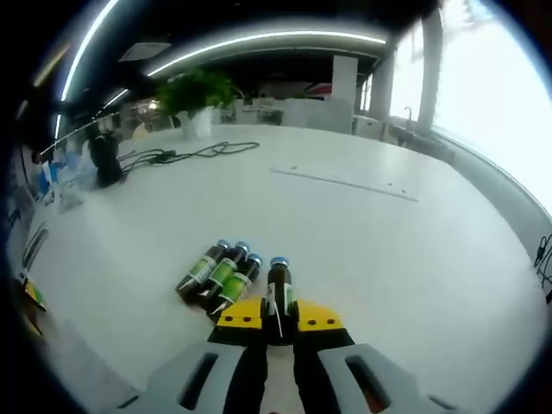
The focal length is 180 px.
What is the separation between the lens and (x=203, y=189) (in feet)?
0.940

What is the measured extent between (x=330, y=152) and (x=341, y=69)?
181.47 inches

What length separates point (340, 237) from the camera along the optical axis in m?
0.199

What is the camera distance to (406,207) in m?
0.258

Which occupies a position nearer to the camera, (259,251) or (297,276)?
(297,276)

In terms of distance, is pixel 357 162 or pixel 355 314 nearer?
pixel 355 314

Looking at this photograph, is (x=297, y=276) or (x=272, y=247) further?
(x=272, y=247)

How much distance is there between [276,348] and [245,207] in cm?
18.3

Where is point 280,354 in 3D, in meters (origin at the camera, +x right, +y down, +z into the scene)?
(-0.003, 0.099, 0.095)

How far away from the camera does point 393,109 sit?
2.571m

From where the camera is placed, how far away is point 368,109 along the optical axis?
3698 millimetres

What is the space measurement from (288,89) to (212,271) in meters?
4.929

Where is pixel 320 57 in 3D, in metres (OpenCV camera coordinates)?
(0.902, -3.857, 3.283)

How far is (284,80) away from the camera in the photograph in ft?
12.418

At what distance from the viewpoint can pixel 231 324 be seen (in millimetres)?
71

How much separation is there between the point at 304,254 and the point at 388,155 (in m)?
0.544

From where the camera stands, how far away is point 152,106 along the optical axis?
11.479ft

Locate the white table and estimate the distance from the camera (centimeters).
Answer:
(371,250), 18.1 centimeters
